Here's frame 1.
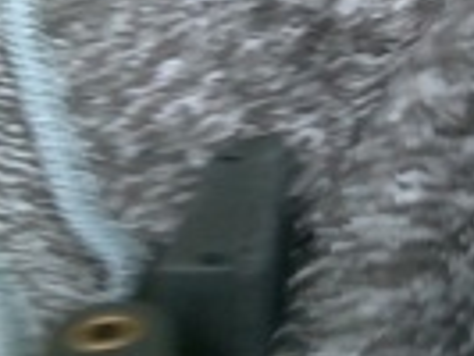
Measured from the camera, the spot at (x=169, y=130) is 10.7 centimetres away.
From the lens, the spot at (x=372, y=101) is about 10.2 centimetres away.
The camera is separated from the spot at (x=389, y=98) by 9.8 centimetres.
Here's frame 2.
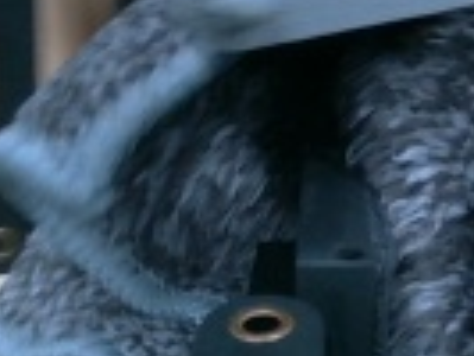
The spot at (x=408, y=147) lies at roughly 8.9 centimetres from the camera.
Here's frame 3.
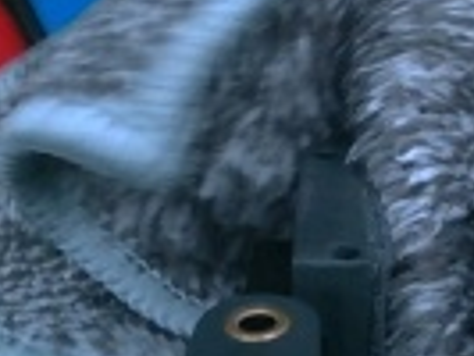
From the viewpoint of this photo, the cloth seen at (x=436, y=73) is 9.1 centimetres away.
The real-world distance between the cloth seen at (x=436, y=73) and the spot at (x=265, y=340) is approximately 4.2 centimetres.
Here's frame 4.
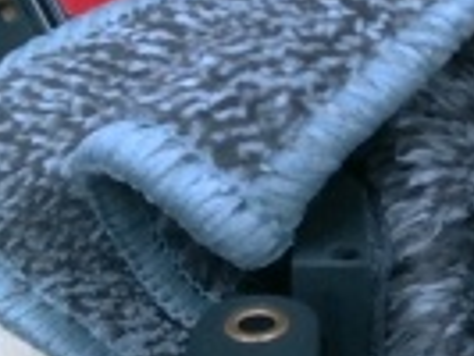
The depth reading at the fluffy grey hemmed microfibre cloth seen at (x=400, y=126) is 8.1 centimetres.
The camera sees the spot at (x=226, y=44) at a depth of 7.8 centimetres.
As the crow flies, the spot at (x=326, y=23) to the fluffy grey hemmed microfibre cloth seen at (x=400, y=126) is 1.4 centimetres.
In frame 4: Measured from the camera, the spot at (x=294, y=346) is 6.5 centimetres away.
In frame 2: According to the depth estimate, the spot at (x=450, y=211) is 8.6 centimetres from the camera.
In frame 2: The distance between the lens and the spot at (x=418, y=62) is 9.3 centimetres.
